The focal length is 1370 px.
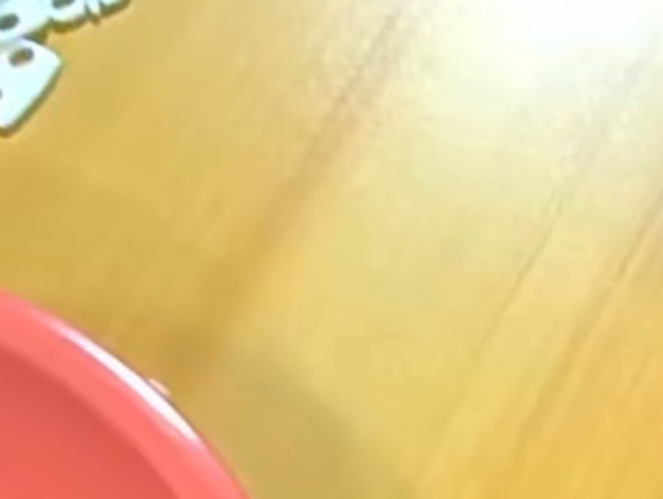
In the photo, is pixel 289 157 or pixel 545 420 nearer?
pixel 545 420

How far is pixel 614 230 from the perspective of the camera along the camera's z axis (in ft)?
0.828

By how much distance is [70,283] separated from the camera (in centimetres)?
26.3

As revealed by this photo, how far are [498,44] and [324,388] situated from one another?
77 mm

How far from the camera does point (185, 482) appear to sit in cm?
22.0

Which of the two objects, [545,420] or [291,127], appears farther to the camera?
[291,127]

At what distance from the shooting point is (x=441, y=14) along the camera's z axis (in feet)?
0.900

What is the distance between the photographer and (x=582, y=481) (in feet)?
0.775

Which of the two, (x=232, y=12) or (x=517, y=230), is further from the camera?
(x=232, y=12)

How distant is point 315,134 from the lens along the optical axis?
268mm

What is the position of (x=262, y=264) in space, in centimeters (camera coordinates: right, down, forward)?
(-1.3, 0.3, 26.0)

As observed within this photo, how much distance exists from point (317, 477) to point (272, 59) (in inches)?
3.32

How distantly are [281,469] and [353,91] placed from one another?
75 millimetres

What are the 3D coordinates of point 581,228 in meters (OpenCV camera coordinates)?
(0.046, -0.004, 0.254)

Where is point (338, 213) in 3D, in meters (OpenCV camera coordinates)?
(0.001, -0.007, 0.262)

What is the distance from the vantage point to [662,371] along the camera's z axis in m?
0.242

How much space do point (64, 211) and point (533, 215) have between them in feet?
0.293

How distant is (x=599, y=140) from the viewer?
0.259m

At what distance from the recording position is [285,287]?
0.258 metres

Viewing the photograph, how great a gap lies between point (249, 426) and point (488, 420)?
1.68 inches

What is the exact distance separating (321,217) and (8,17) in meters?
0.078
